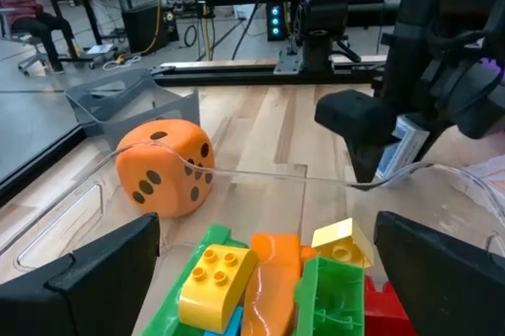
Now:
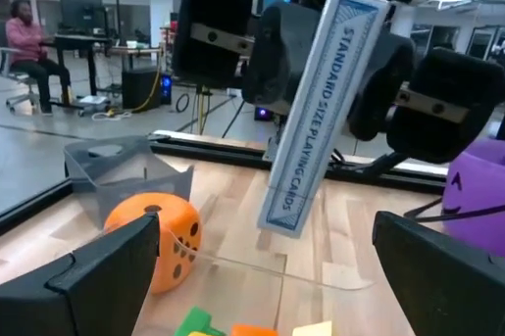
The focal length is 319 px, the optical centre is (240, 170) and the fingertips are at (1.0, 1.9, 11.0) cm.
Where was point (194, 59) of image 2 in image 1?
out of view
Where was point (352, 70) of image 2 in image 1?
out of view
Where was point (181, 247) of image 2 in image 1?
[194, 168]
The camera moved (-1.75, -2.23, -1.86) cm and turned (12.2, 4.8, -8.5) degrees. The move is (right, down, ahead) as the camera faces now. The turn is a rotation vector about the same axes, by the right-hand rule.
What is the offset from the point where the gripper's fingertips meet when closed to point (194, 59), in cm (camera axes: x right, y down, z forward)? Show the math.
Same point in image 1: out of view, so can't triangulate
Estimated depth: about 20.2 cm
Right of the camera = (x - centre x) * depth / focal length = (194 - 240) * 20.2 / 319 = -2.9 cm
Down from the camera = (y - centre y) * depth / focal length = (59 - 170) * 20.2 / 319 = -7.0 cm
Offset = (right, down, depth) - fingertips = (-2.9, -7.0, 20.2) - (1.0, 1.9, 11.0) = (-3.9, -8.9, 9.2) cm
Between the fingers? no
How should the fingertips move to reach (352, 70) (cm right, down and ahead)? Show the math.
Same point in image 1: out of view, so can't triangulate
Estimated depth: about 10.8 cm
Right of the camera = (x - centre x) * depth / focal length = (352 - 240) * 10.8 / 319 = 3.8 cm
Down from the camera = (y - centre y) * depth / focal length = (70 - 170) * 10.8 / 319 = -3.4 cm
Offset = (right, down, depth) - fingertips = (3.8, -3.4, 10.8) - (1.0, 1.9, 11.0) = (2.8, -5.3, -0.2) cm
Between the fingers? no
